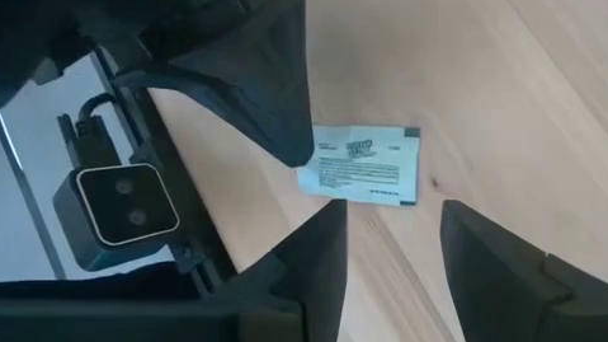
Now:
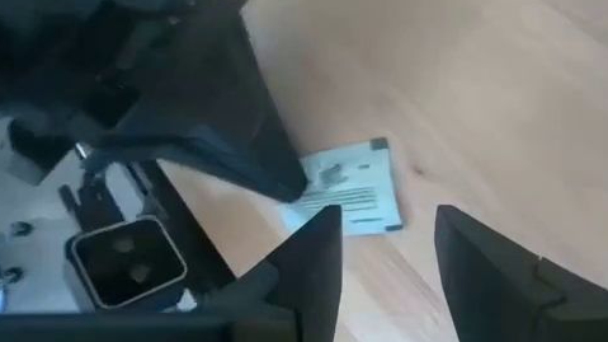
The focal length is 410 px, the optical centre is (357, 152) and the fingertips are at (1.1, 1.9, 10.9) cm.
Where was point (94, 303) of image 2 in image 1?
[96, 237]
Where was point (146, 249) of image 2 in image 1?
[143, 195]
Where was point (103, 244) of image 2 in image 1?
[105, 183]
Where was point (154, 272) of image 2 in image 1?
[149, 219]
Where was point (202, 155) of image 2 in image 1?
[233, 104]
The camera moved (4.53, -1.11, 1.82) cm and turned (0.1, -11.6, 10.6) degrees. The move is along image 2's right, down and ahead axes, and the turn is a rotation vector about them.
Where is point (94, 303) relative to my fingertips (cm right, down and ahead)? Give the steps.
Match in image 1: (96, 237)
Lens distortion: small
Corrected for the turn = (96, 237) rotated by (-0.1, 11.6, -10.6) degrees = (218, 265)
Parallax in x = 218 - 94 = 124 px
Pixels from centre = 218 - 357 = -139 px
Depth = (focal length * move right - pixels from centre * move ahead) / parallax = (410 * 4.53 - (-139) * 1.82) / 124 = (1857.3 - (-252.98)) / 124 = 2110.28 / 124 = 17.0 cm
Right of the camera ~ -11.1 cm
Down from the camera ~ 6.3 cm
Offset = (right, down, depth) - fingertips = (-11.1, 6.3, 17.0) - (1.1, 1.9, 10.9) = (-12.2, 4.4, 6.1) cm
Between the fingers? no
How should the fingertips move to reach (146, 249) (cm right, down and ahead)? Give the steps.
Match in image 1: (143, 195)
Lens distortion: small
Corrected for the turn = (143, 195) rotated by (-0.1, 11.6, -10.6) degrees = (250, 221)
Parallax in x = 250 - 146 = 104 px
Pixels from centre = 250 - 357 = -107 px
Depth = (focal length * move right - pixels from centre * move ahead) / parallax = (410 * 4.53 - (-107) * 1.82) / 104 = (1857.3 - (-194.74)) / 104 = 2052.04 / 104 = 19.7 cm
Right of the camera ~ -10.2 cm
Down from the camera ~ 4.8 cm
Offset = (right, down, depth) - fingertips = (-10.2, 4.8, 19.7) - (1.1, 1.9, 10.9) = (-11.3, 2.9, 8.8) cm
Between the fingers? no
